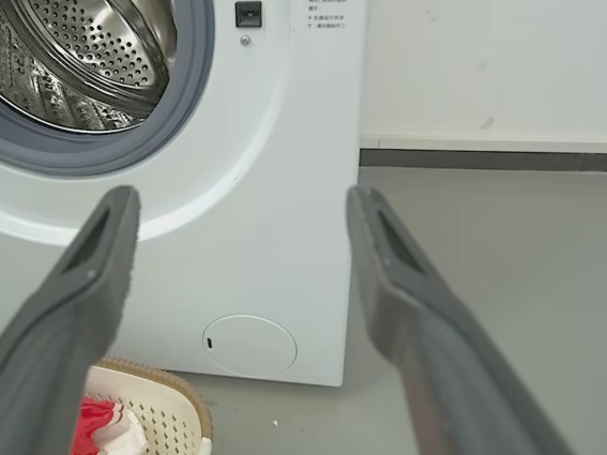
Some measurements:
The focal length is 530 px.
**Question:** I want to know how far the spot at (591, 391) is from the camera.
A. 28.7 in B. 19.7 in C. 9.4 in D. 13.6 in
**Answer:** A

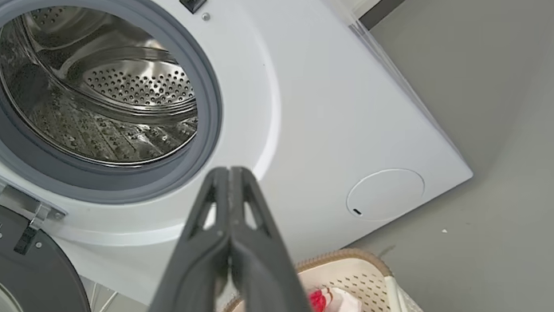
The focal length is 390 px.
**Question:** I want to know how far the spot at (476, 104) is from the camera.
A. 3.8 in B. 7.4 in C. 14.5 in D. 28.1 in
**Answer:** D

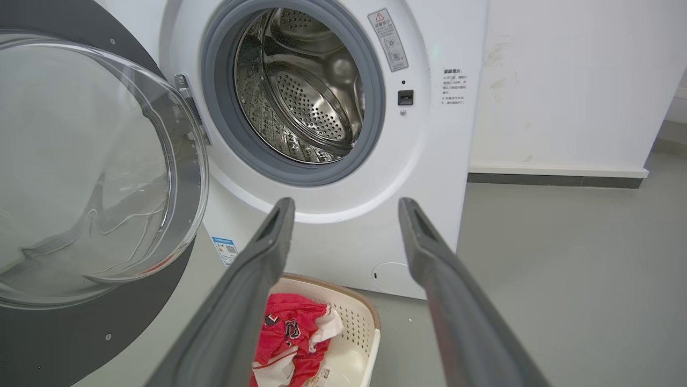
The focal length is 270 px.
**Question:** I want to know how far the spot at (262, 257) is from the camera.
A. 2.0 in B. 3.2 in
**Answer:** B

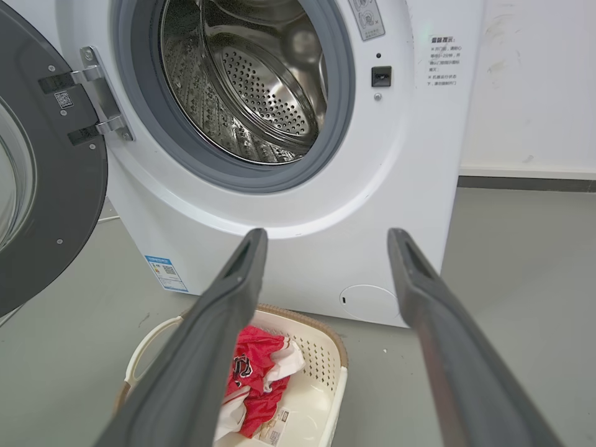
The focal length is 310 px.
**Question:** I want to know how far the spot at (43, 93) is from the camera.
A. 4.5 in B. 10.6 in C. 16.3 in D. 6.9 in
**Answer:** C

